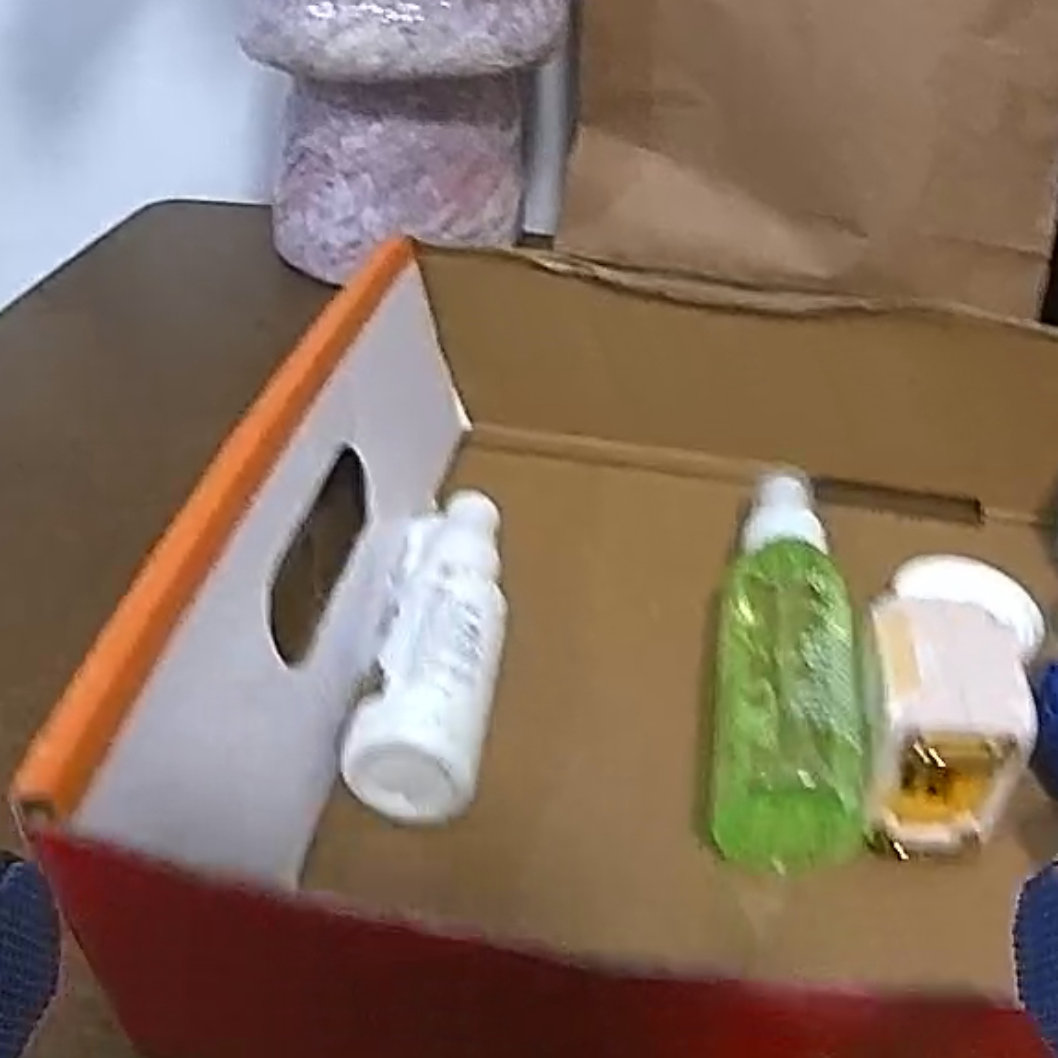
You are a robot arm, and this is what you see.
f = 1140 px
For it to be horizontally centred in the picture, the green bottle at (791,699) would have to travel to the left.
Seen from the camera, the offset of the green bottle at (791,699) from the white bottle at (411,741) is 3 inches to the right, 0 inches up and 0 inches forward.
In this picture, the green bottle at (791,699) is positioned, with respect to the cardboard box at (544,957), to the right.
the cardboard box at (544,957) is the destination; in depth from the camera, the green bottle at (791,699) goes closer
